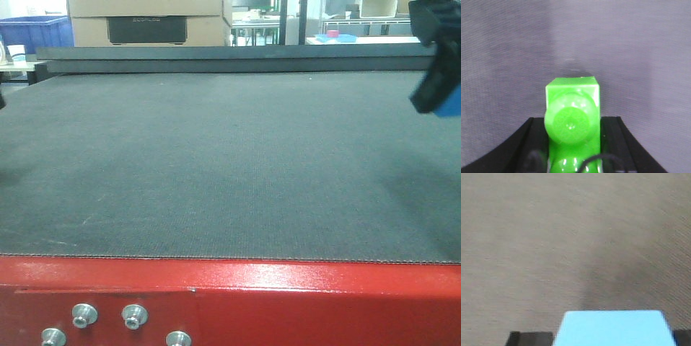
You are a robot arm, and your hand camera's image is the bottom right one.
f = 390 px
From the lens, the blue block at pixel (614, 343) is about 95mm away.
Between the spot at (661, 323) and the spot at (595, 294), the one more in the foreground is the spot at (661, 323).
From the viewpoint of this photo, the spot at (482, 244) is 250mm away.
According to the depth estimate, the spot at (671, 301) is 227mm from the camera.
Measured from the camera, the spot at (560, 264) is 241mm away.
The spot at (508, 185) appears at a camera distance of 257mm.
